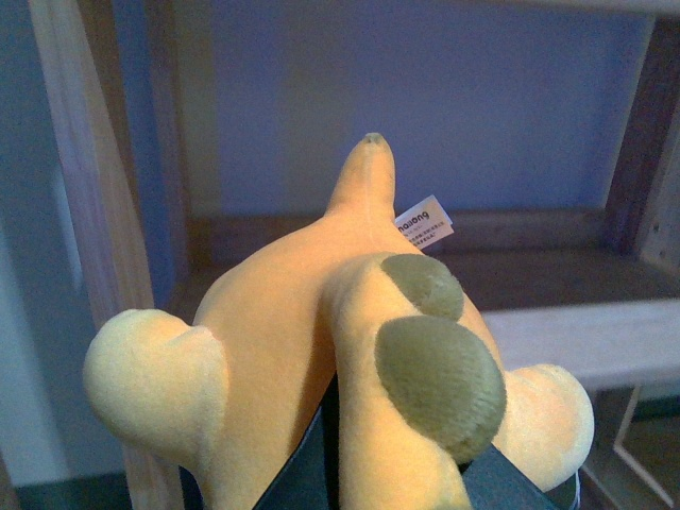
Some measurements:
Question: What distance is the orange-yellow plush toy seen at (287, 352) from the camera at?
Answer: 11.4 centimetres

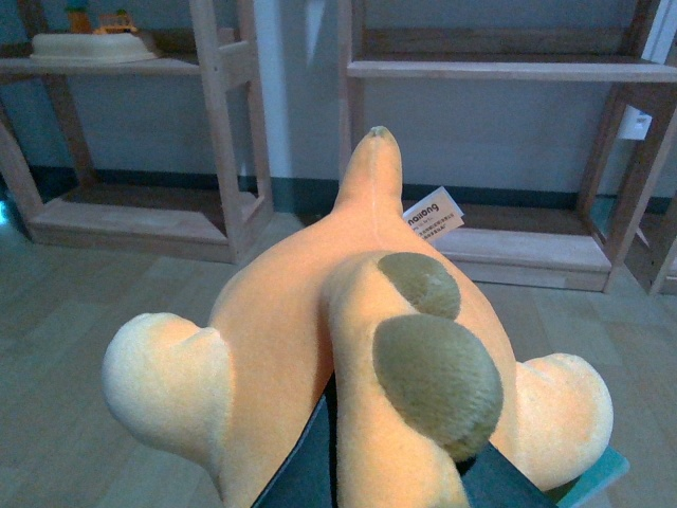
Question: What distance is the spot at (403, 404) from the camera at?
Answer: 6.1 centimetres

